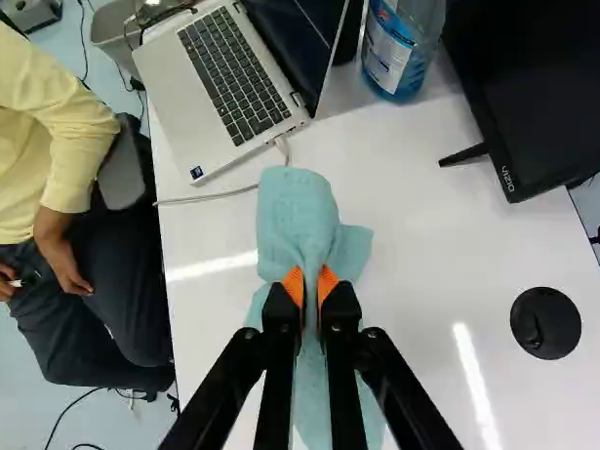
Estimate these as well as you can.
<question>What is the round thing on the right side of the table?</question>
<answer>It is a flat black disc with a small raised part on it.</answer>
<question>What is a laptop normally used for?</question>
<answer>A laptop is normally used for computing tasks such as typing, browsing the web and running programs.</answer>
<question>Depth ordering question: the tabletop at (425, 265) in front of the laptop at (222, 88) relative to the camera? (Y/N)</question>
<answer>Y</answer>
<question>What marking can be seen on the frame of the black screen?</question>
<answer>The frame has the brand name VIZIO printed on it in light letters.</answer>
